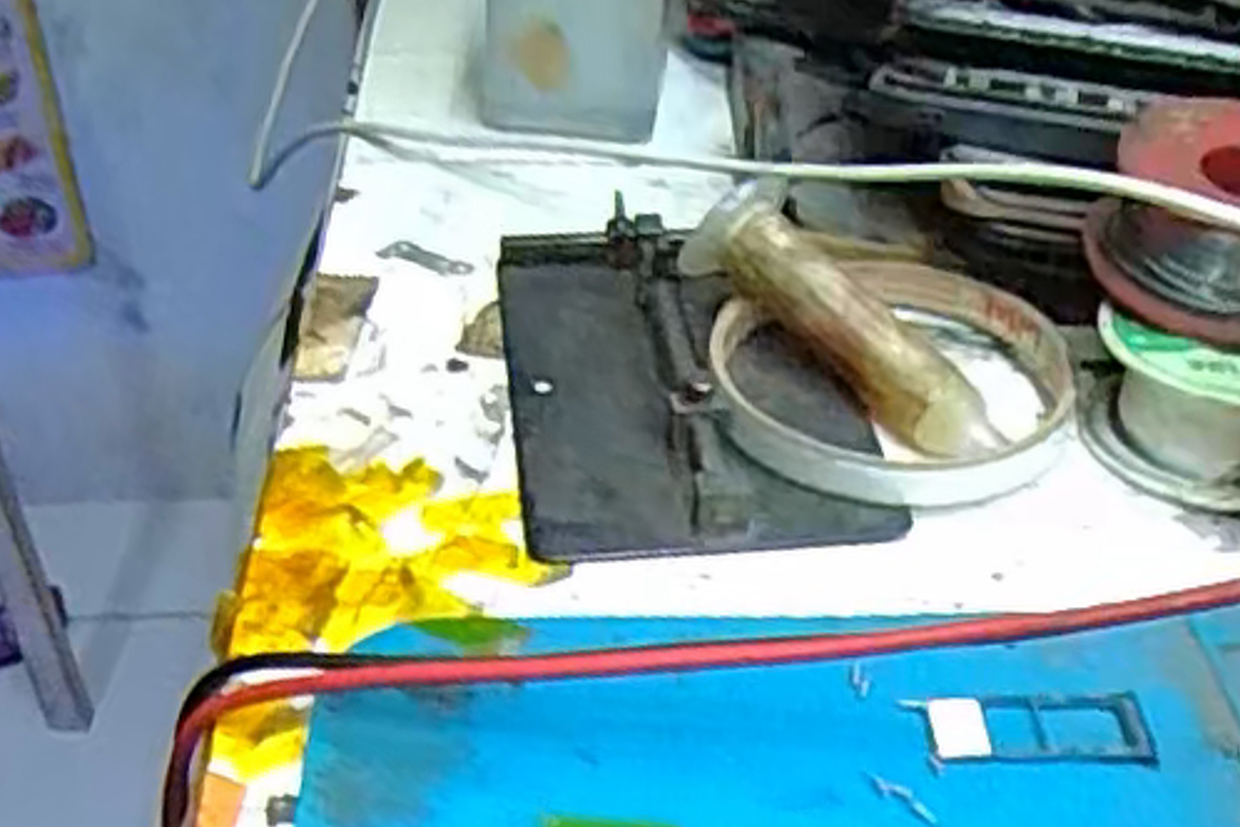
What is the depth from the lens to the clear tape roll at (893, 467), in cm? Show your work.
Opposite edges: (707, 346), (1074, 419)
Physical size across the view: about 8.6 cm
Apparent size = sqrt((1074 - 707)^2 + (419 - 346)^2) = 374 px
Focal length: about 1440 px
Depth = focal length * physical size / apparent size = 1440 * 8.6 / 374 = 33.1 cm
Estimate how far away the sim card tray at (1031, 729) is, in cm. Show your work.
Opposite edges: (924, 729), (1148, 729)
Physical size across the view: about 4.0 cm
Apparent size = 1148 - 924 = 224 px
Depth = focal length * physical size / apparent size = 1440 * 4.0 / 224 = 25.7 cm
